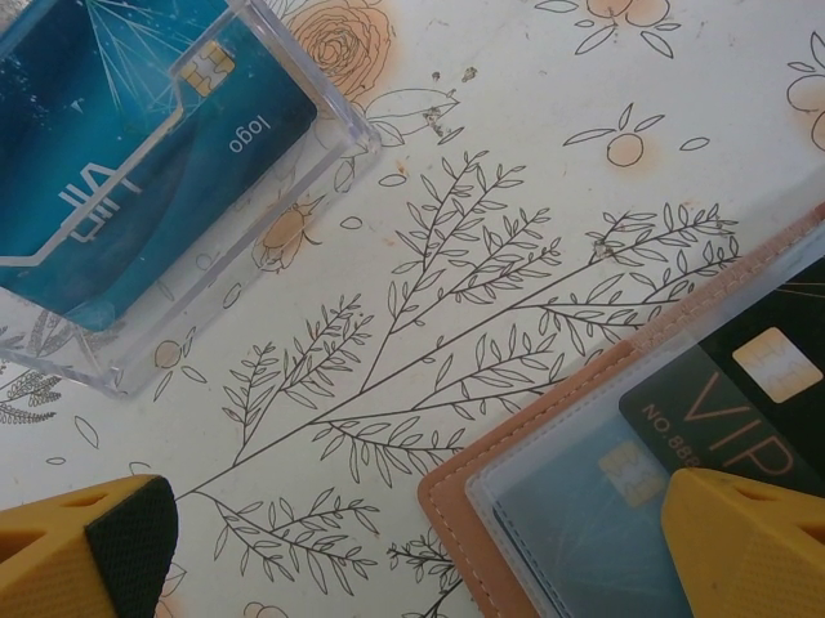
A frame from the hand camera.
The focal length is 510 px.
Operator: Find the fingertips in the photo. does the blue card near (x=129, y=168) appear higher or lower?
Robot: Higher.
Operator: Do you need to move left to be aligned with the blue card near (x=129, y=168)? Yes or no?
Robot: Yes.
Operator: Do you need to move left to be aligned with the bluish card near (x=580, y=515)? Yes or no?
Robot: No.
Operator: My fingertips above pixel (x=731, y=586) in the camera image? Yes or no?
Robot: Yes.
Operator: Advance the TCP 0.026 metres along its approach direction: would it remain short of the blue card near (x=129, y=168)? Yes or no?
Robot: Yes.
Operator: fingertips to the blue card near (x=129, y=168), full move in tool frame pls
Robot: 0.068 metres left; 0.051 metres up; 0.052 metres forward.
